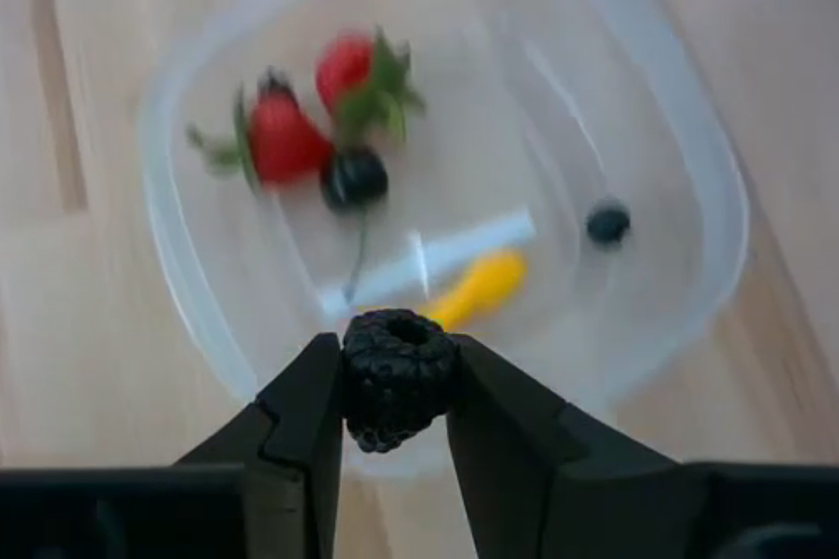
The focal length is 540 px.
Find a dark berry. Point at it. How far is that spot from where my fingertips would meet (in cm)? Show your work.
Where the fingertips would meet: pixel (391, 358), depth ≈ 11.0 cm
Dark berry: pixel (397, 374), depth ≈ 9.1 cm
Forward = object depth - fingertip depth = 9.1 - 11.0 = -1.9 cm
Right of the fingertips ≈ -0.1 cm
Down from the fingertips ≈ 0.0 cm
Distance = sqrt(forward^2 + right^2 + down^2) = sqrt((-1.9)^2 + (-0.1)^2 + 0.0^2) = 1.9 cm
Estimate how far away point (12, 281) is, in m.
0.220
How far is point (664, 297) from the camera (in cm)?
20.3
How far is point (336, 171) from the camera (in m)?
0.197
